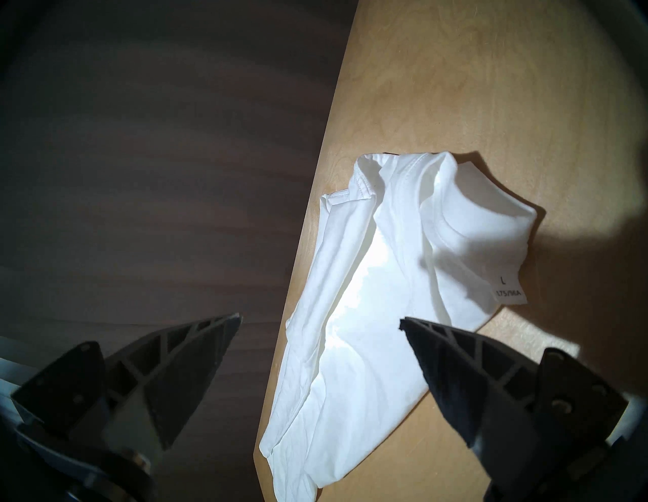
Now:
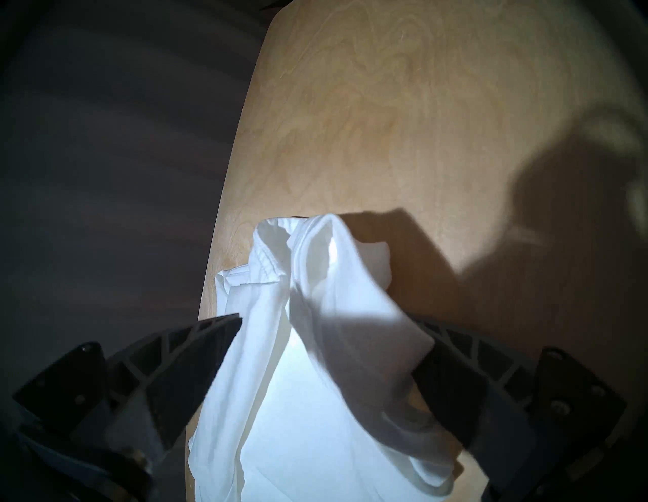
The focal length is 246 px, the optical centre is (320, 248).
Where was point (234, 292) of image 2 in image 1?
[335, 209]
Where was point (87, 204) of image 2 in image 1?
[204, 140]
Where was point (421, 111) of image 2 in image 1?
[484, 78]
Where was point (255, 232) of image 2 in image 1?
[356, 164]
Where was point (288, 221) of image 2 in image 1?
[380, 156]
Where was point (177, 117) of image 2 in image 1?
[277, 57]
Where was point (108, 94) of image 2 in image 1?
[212, 40]
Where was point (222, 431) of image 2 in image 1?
[317, 304]
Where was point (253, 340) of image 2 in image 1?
[348, 240]
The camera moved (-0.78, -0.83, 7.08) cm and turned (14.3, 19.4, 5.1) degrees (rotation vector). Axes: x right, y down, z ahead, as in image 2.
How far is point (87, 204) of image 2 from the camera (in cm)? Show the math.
Match in image 1: (204, 140)
Lens distortion: too large to triangulate
Estimated depth ≈ 53.1 cm
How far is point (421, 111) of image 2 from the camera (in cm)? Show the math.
Match in image 1: (484, 78)
Lens distortion: too large to triangulate
Estimated depth ≈ 11.9 cm
